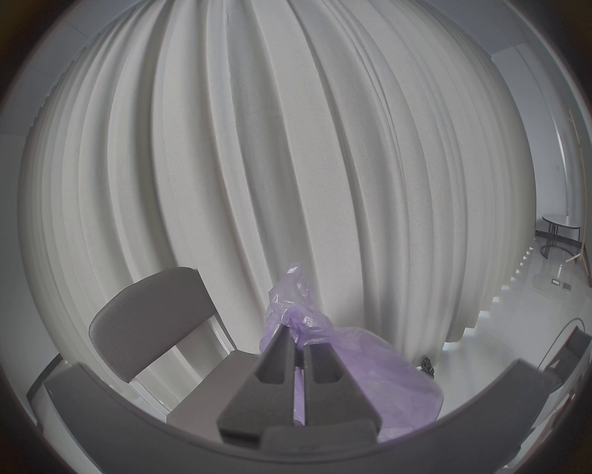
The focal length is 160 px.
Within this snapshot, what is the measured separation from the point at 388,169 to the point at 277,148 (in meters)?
0.293

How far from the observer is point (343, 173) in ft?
1.170

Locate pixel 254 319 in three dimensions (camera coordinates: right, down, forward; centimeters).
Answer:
(-14.0, 27.9, 50.3)

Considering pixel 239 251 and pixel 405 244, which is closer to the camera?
pixel 405 244

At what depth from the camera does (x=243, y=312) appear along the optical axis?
486mm

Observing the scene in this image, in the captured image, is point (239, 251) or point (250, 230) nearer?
point (250, 230)

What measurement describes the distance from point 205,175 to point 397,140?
21.90 inches

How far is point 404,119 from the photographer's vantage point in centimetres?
34.2

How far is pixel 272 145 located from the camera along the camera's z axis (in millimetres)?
369

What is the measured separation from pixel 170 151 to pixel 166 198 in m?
0.153

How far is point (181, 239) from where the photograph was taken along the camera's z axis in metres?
0.451

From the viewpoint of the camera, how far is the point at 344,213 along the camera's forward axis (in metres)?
0.384

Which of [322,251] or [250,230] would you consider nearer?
[250,230]

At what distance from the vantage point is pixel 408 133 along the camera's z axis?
0.350m

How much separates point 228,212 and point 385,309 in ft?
2.039

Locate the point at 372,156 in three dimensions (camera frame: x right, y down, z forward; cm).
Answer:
(21.1, -22.5, 38.6)

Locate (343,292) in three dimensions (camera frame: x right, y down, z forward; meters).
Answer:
(0.144, 0.161, 0.453)

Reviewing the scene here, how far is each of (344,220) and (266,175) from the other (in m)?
0.222

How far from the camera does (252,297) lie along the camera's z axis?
50.6 cm

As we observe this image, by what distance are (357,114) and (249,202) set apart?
15.50 inches

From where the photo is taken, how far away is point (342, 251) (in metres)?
0.418
